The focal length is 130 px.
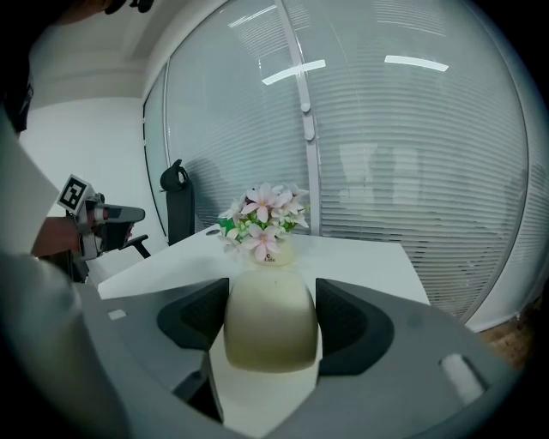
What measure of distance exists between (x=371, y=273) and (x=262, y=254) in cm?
23.8

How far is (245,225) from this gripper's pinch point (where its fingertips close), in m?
0.15

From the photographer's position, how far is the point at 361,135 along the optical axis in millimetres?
307

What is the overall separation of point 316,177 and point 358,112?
0.822 ft

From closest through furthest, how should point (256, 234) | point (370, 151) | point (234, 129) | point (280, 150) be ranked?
1. point (256, 234)
2. point (370, 151)
3. point (280, 150)
4. point (234, 129)

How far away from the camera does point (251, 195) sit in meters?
0.25

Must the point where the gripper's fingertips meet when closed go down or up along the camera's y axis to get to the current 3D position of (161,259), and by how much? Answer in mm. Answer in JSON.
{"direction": "down", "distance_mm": 95}

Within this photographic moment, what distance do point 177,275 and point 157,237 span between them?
186.3 cm

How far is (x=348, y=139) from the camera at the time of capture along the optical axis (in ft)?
1.08

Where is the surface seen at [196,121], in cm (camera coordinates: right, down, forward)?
(-45.2, -56.9, 59.2)

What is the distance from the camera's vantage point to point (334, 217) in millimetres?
437

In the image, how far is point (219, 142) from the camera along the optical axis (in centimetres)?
56.9

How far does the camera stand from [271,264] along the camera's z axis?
0.30 metres

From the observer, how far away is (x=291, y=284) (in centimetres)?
8.1

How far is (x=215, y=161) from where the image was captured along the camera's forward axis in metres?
0.62

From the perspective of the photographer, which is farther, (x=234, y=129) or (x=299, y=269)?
(x=234, y=129)

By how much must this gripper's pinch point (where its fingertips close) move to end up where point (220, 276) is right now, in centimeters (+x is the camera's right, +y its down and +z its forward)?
(-12.3, 9.0, 17.9)

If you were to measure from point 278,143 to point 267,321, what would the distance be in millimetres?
506

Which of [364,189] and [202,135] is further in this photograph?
[202,135]

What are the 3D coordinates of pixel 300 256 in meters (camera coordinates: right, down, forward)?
(0.072, 0.104, 0.333)

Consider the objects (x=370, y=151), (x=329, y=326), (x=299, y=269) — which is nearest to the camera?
(x=329, y=326)

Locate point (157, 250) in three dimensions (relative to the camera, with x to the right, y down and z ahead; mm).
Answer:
(-1699, 483, 1487)

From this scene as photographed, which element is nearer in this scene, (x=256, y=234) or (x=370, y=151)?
(x=256, y=234)

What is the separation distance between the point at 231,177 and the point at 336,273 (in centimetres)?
58.8

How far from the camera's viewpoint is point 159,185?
1123 mm

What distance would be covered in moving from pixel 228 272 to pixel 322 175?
40.5 centimetres

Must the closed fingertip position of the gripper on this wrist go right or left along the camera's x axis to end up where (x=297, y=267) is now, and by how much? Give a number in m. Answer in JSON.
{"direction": "right", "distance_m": 0.062}
